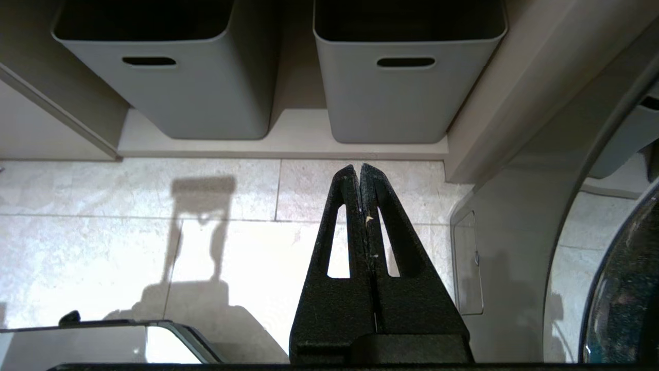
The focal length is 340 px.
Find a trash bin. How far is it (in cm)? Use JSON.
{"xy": [405, 50], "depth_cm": 43.4}
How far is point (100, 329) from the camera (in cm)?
39.5
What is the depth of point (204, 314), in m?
0.62
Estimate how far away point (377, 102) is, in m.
0.55
